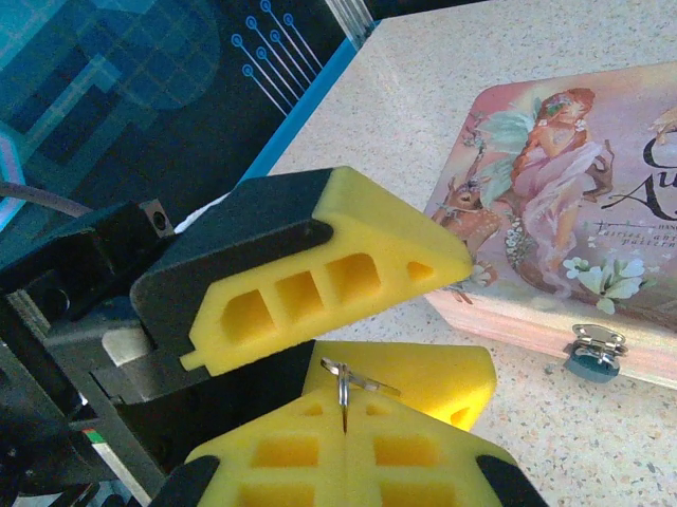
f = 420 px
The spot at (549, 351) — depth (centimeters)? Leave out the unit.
27.3
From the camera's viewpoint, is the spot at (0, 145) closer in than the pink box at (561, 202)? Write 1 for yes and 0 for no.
0
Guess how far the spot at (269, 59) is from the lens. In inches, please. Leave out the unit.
25.9
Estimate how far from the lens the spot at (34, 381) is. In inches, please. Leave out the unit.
3.4
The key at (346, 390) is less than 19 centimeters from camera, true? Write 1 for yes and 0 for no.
1
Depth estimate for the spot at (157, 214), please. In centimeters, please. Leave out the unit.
12.6
